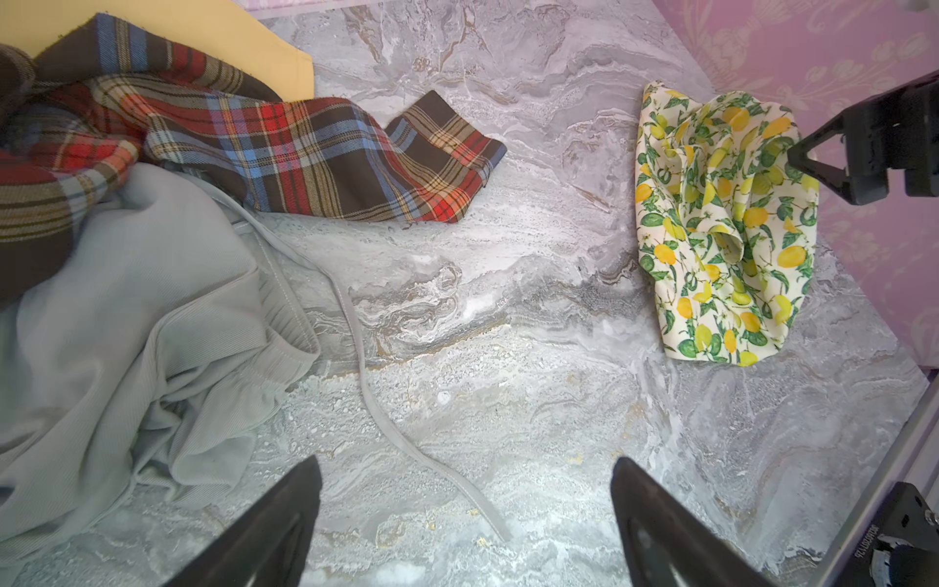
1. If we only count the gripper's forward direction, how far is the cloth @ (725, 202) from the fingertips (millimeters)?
316 mm
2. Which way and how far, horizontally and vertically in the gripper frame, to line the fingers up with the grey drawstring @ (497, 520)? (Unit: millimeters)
right: 26 mm, down: 176 mm
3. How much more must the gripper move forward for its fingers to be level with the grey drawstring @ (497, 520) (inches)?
3.5 in
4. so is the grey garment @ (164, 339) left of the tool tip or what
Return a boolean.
true
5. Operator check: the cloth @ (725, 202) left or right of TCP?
right
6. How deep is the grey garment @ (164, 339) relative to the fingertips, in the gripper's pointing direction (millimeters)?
91 mm
